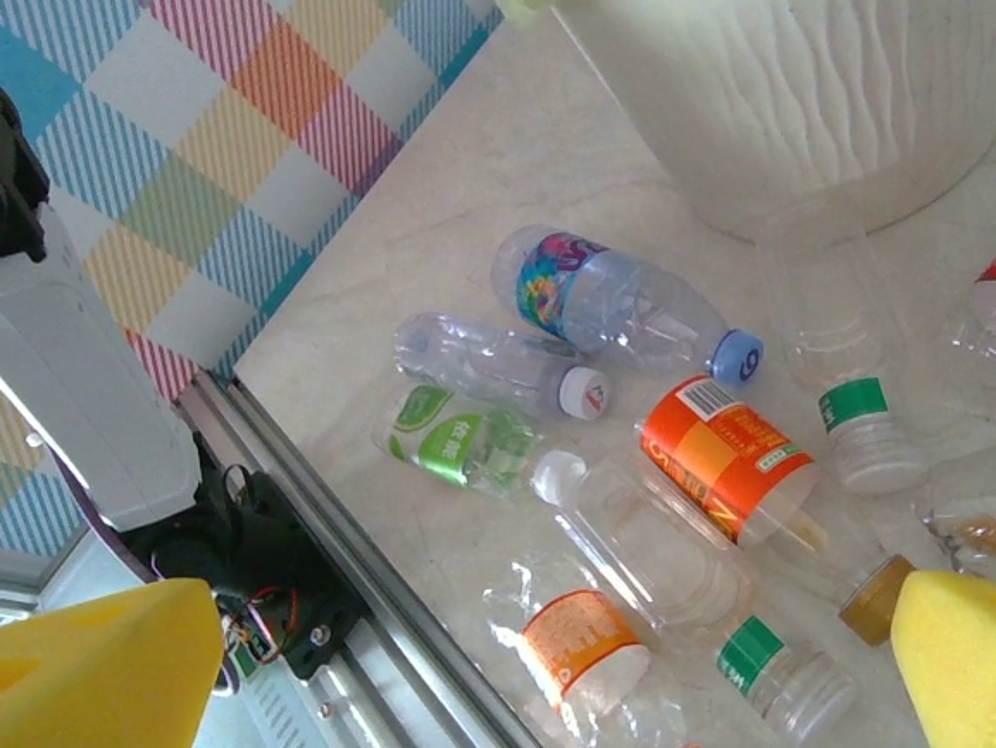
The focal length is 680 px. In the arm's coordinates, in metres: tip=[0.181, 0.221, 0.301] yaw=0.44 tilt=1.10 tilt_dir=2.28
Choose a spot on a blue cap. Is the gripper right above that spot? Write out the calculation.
Blue cap: at (736, 357)
Where the gripper would land: (853, 735)
Error right in the picture ≈ -0.012 m
Error up in the picture ≈ 0.184 m
Picture right, in the arm's axes = (cos(yaw), sin(yaw)) = (cos(0.44), sin(0.44)) = (0.905, 0.426)
Picture up, in the arm's axes = (-sin(yaw), cos(yaw)) = (-0.426, 0.905)
Move = error right · picture right + error up · picture up = -0.012 · (0.905, 0.426) + 0.184 · (-0.426, 0.905) = (-0.089, 0.161) m
Target = tip + move = (0.181, 0.221) + (-0.089, 0.161) = (0.092, 0.382) m
Length of the move = √((-0.089)² + 0.161²) = 0.184 m
Lined up (within 0.02 m)? 0.184 ≥ 0.02, so no
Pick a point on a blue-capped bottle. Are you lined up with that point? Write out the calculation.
Blue-capped bottle: at (626, 311)
Where the gripper would land: (853, 735)
Error right in the picture ≈ -0.072 m
Error up in the picture ≈ 0.232 m
Picture right, in the arm's axes = (cos(yaw), sin(yaw)) = (cos(0.44), sin(0.44)) = (0.905, 0.426)
Picture up, in the arm's axes = (-sin(yaw), cos(yaw)) = (-0.426, 0.905)
Move = error right · picture right + error up · picture up = -0.072 · (0.905, 0.426) + 0.232 · (-0.426, 0.905) = (-0.164, 0.179) m
Target = tip + move = (0.181, 0.221) + (-0.164, 0.179) = (0.017, 0.400) m
Length of the move = √((-0.164)² + 0.179²) = 0.243 m
Lined up (within 0.02 m)? 0.243 ≥ 0.02, so no
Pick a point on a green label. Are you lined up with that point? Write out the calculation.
Green label: at (752, 647)
Where the gripper would land: (853, 735)
Error right in the picture ≈ -0.029 m
Error up in the picture ≈ 0.033 m
Picture right, in the arm's axes = (cos(yaw), sin(yaw)) = (cos(0.44), sin(0.44)) = (0.905, 0.426)
Picture up, in the arm's axes = (-sin(yaw), cos(yaw)) = (-0.426, 0.905)
Move = error right · picture right + error up · picture up = -0.029 · (0.905, 0.426) + 0.033 · (-0.426, 0.905) = (-0.040, 0.018) m
Target = tip + move = (0.181, 0.221) + (-0.040, 0.018) = (0.141, 0.239) m
Length of the move = √((-0.040)² + 0.018²) = 0.044 m
Lined up (within 0.02 m)? 0.044 ≥ 0.02, so no
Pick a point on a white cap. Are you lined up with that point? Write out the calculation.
White cap: at (583, 388)
Where the gripper would land: (853, 735)
Error right in the picture ≈ -0.110 m
Error up in the picture ≈ 0.194 m
Picture right, in the arm's axes = (cos(yaw), sin(yaw)) = (cos(0.44), sin(0.44)) = (0.905, 0.426)
Picture up, in the arm's axes = (-sin(yaw), cos(yaw)) = (-0.426, 0.905)
Move = error right · picture right + error up · picture up = -0.110 · (0.905, 0.426) + 0.194 · (-0.426, 0.905) = (-0.182, 0.129) m
Target = tip + move = (0.181, 0.221) + (-0.182, 0.129) = (-0.001, 0.350) m
Length of the move = √((-0.182)² + 0.129²) = 0.223 m
Lined up (within 0.02 m)? 0.223 ≥ 0.02, so no
